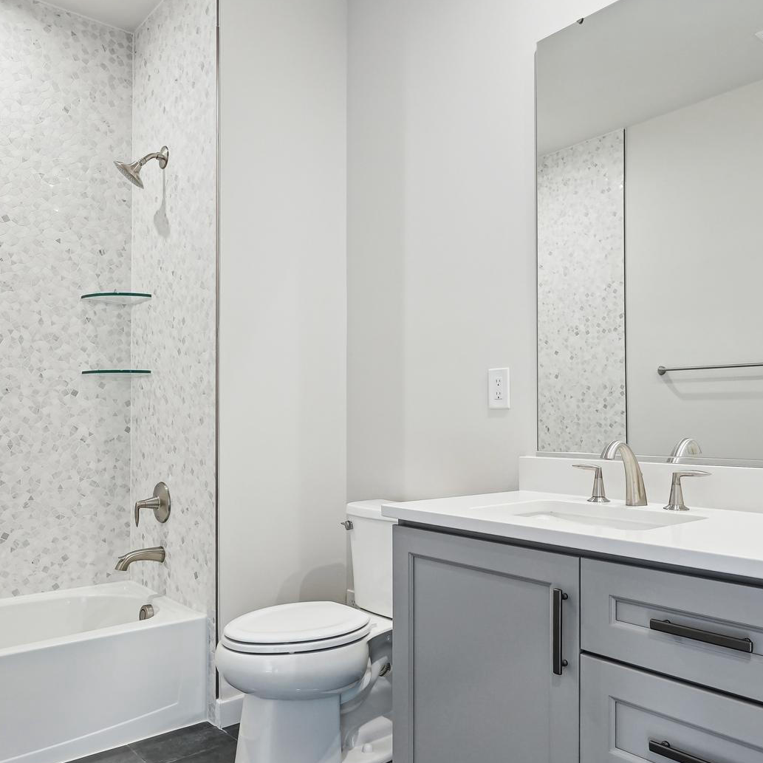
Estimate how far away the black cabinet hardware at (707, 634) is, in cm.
106.9
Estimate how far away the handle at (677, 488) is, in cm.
156.0
